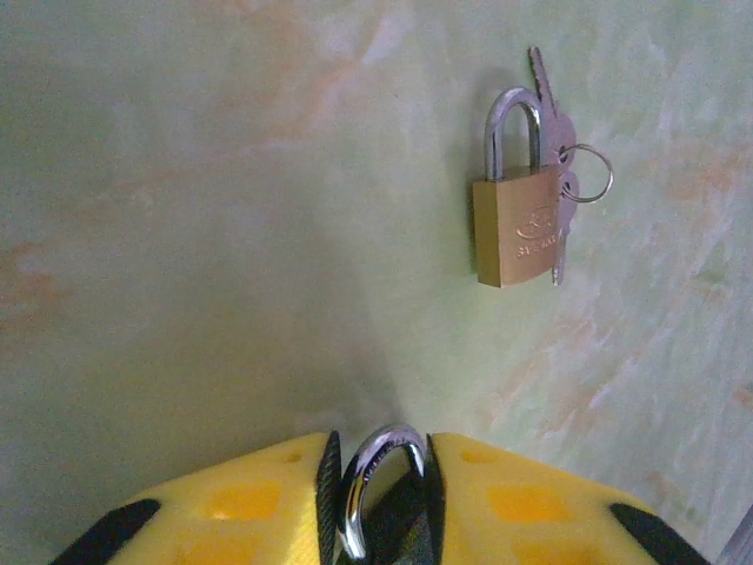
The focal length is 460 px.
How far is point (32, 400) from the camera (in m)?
0.060
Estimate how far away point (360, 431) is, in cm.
9.9
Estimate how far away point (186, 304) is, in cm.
7.0
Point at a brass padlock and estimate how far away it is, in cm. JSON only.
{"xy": [515, 200], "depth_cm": 10.2}
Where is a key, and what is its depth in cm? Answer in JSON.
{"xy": [568, 179], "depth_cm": 12.7}
